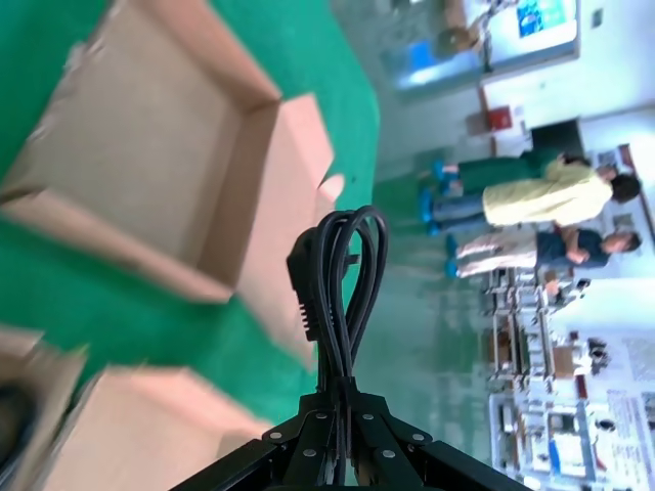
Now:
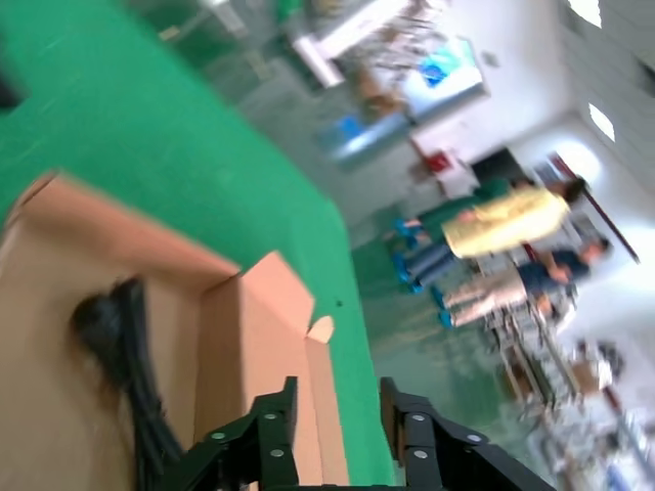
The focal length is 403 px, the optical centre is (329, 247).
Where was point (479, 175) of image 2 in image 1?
[535, 141]
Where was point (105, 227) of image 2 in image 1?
[189, 16]
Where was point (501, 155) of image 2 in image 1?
[566, 127]
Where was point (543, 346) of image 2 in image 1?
[537, 322]
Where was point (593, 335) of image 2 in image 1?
[587, 329]
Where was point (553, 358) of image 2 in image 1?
[541, 336]
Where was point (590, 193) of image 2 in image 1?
[644, 194]
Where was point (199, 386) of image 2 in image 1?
[227, 172]
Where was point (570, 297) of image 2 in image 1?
[581, 286]
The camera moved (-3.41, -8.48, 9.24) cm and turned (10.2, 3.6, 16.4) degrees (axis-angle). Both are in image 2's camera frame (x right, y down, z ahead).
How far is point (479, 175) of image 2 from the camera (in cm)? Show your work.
Match in image 1: (535, 141)
Lens distortion: small
Corrected for the turn = (535, 141) rotated by (-10.2, -3.6, -16.4) degrees = (471, 170)
Shift in x = 471 − 479 = -8 px, too small to triangulate
Depth by eye ≈ 555.8 cm
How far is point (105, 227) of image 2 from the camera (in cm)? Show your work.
Match in image 1: (189, 16)
Lens distortion: small
Corrected for the turn = (189, 16) rotated by (-10.2, -3.6, -16.4) degrees = (124, 146)
Shift in y = 146 − 227 = -81 px
Pixels from centre = 146 − 247 = -101 px
Depth = (focal length × move down − pixels from centre × move ahead) ÷ shift = (403 × (-8.48) − (-101) × 9.24) ÷ (-81) = (-3417.44 − (-933.24)) ÷ (-81) = -2484.2 ÷ (-81) = 30.7 cm
